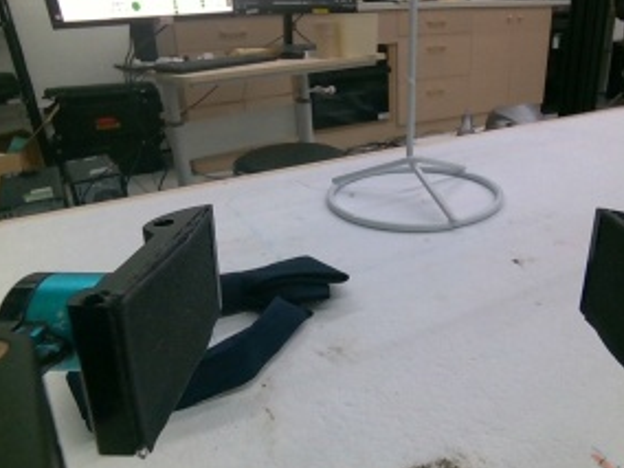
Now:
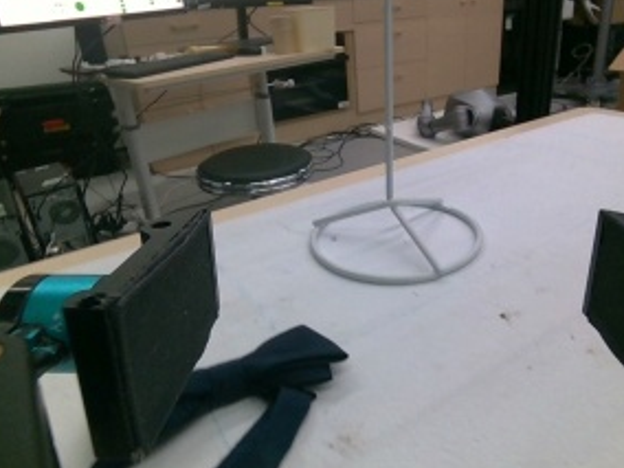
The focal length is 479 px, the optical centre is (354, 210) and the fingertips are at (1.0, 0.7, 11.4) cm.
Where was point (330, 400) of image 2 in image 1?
[327, 318]
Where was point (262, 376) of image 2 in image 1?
[259, 288]
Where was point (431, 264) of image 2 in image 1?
[447, 217]
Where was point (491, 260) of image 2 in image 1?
[510, 217]
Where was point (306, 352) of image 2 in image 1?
[305, 270]
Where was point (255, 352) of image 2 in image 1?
[256, 269]
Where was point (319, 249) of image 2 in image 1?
[336, 201]
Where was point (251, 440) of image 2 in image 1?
[238, 339]
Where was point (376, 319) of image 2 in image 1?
[384, 258]
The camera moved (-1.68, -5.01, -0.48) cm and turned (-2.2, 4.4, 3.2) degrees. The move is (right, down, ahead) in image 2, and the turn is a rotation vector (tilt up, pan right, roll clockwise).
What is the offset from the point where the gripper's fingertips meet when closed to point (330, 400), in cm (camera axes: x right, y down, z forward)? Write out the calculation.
Same point in image 1: (327, 318)
Lens distortion: small
With the camera's turn undone = (327, 318) rotated by (2.2, -4.4, -3.2) degrees = (296, 302)
Parallax in y = 302 - 400 = -98 px
Pixels from centre = 302 - 210 = 92 px
Depth = (focal length * move down - pixels from centre * move ahead) / parallax = (479 * (-5.01) - 92 * (-0.48)) / (-98) = (-2399.79 - (-44.16)) / (-98) = -2355.63 / (-98) = 24.0 cm
Right of the camera = (x - centre x) * depth / focal length = (330 - 354) * 24.0 / 479 = -1.2 cm
Down from the camera = (y - centre y) * depth / focal length = (400 - 210) * 24.0 / 479 = 9.5 cm
Offset = (right, down, depth) - fingertips = (-1.2, 9.5, 24.0) - (1.0, 0.7, 11.4) = (-2.2, 8.8, 12.6) cm
Between the fingers? no
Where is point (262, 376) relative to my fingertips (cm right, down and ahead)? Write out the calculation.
Same point in image 1: (259, 288)
Lens distortion: small
With the camera's turn undone = (259, 288) rotated by (2.2, -4.4, -3.2) degrees = (225, 277)
Parallax in y = 277 - 376 = -99 px
Pixels from centre = 277 - 210 = 67 px
Depth = (focal length * move down - pixels from centre * move ahead) / parallax = (479 * (-5.01) - 67 * (-0.48)) / (-99) = (-2399.79 - (-32.16)) / (-99) = -2367.63 / (-99) = 23.9 cm
Right of the camera = (x - centre x) * depth / focal length = (262 - 354) * 23.9 / 479 = -4.6 cm
Down from the camera = (y - centre y) * depth / focal length = (376 - 210) * 23.9 / 479 = 8.3 cm
Offset = (right, down, depth) - fingertips = (-4.6, 8.3, 23.9) - (1.0, 0.7, 11.4) = (-5.6, 7.6, 12.5) cm
Between the fingers? no
